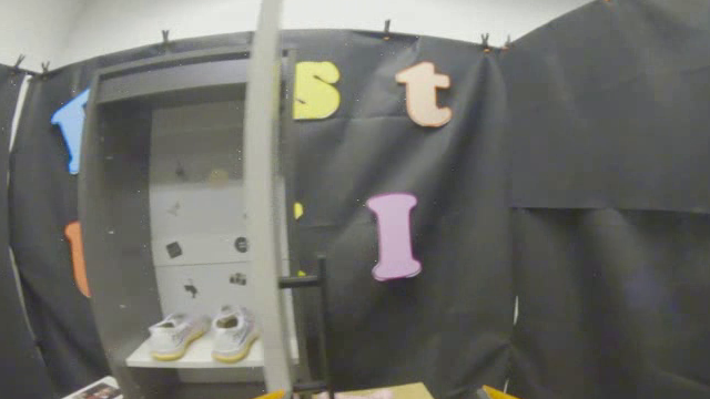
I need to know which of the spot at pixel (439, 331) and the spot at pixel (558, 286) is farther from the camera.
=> The spot at pixel (439, 331)
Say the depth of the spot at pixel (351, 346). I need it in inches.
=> Approx. 43.5 in
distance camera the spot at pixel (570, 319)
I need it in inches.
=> Approx. 35.0 in
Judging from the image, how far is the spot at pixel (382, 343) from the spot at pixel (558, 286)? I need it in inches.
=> Approx. 24.8 in
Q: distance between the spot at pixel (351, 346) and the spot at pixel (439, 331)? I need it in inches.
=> Approx. 12.6 in
